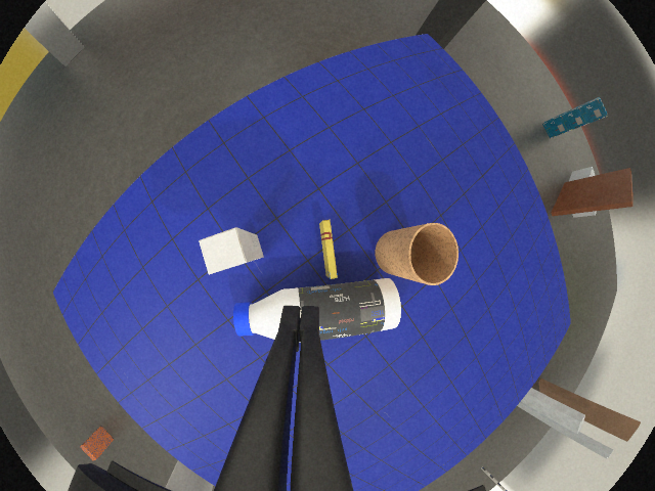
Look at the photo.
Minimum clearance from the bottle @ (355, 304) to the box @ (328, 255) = 0.006 metres
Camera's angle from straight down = 9 deg
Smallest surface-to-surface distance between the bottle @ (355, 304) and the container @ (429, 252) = 0.006 metres
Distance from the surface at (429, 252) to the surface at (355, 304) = 0.091 metres
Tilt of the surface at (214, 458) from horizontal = 0 deg
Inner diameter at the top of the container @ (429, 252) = 0.045 metres
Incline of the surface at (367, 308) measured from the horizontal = 13 deg
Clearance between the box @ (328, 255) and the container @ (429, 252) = 0.046 metres
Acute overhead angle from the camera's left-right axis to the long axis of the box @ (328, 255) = 83 deg
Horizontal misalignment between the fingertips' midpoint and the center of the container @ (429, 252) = 0.108 metres
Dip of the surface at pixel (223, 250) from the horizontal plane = 0 deg
